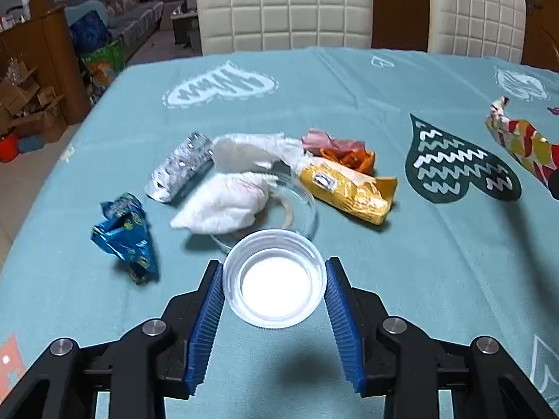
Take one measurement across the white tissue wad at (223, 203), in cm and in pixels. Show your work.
Physical size ≈ 4.6 cm
Opposite edges: (222, 173), (224, 233)
Size in pixels = √((224 - 222)² + (233 - 173)²) = 60 px
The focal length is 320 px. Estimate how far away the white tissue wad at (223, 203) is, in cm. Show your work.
Distance = focal length · physical size / size in pixels = 320 · 4.6 / 60 = 24.5 cm
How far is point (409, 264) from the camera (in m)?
0.216
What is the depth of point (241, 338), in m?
0.180
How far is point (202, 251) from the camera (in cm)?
23.2
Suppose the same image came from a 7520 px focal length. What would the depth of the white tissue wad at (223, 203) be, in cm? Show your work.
Distance = focal length · physical size / size in pixels = 7520 · 4.6 / 60 = 576.5 cm
